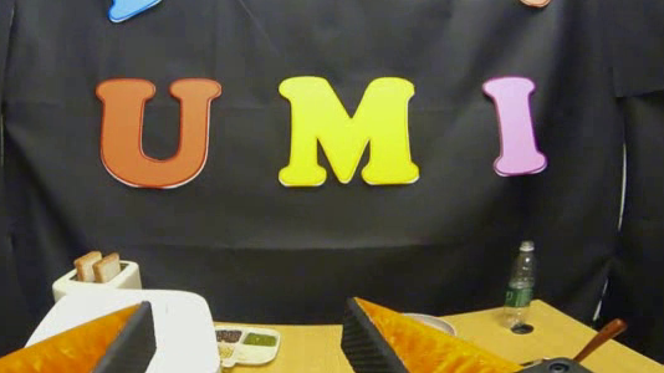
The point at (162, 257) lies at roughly 82.4 cm from the camera.
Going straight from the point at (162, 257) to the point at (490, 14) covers 105.1 cm.
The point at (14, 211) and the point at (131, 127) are 38.8 cm apart.
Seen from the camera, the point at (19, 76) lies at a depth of 70.5 cm.
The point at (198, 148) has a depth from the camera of 83.8 cm.
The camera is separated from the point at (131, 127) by 80.4 cm.
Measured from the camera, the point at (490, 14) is 88.4 cm away.
